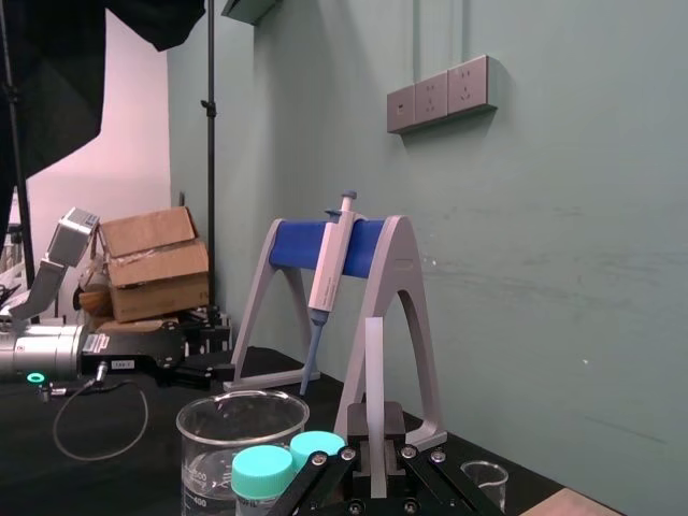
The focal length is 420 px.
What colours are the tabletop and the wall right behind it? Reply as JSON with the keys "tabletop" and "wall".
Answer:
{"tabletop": "black", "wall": "pale green"}
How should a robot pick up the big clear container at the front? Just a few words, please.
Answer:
Gently, keeping it upright
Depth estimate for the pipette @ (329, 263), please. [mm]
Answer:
Roughly 487 mm
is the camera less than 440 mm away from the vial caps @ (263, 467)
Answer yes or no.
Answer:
Yes
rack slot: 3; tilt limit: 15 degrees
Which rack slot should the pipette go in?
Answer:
The pipette should go in rack slot 3.
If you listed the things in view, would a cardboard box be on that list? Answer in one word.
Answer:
Yes
